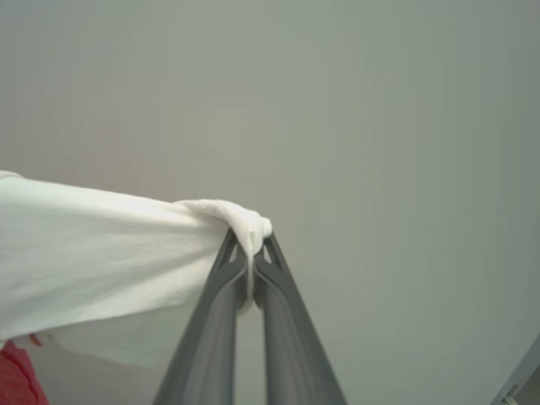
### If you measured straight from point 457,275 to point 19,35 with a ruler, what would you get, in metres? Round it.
about 0.48 metres

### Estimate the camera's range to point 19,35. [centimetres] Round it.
about 21 centimetres

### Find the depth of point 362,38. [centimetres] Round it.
about 23 centimetres

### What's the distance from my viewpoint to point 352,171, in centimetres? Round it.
about 26 centimetres

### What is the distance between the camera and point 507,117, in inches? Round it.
about 10 inches

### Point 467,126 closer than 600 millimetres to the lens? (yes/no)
yes

